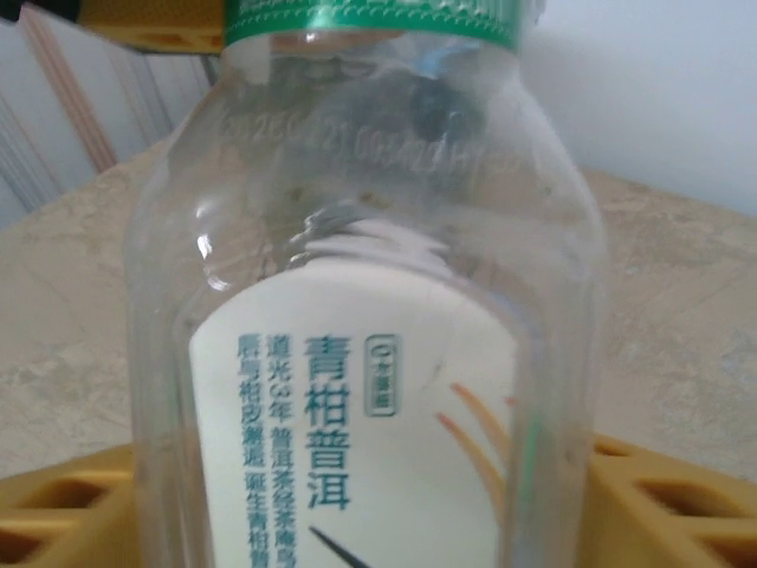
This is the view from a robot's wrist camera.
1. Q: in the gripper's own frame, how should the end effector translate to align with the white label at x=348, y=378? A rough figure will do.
left by 0 centimeters, up by 4 centimeters
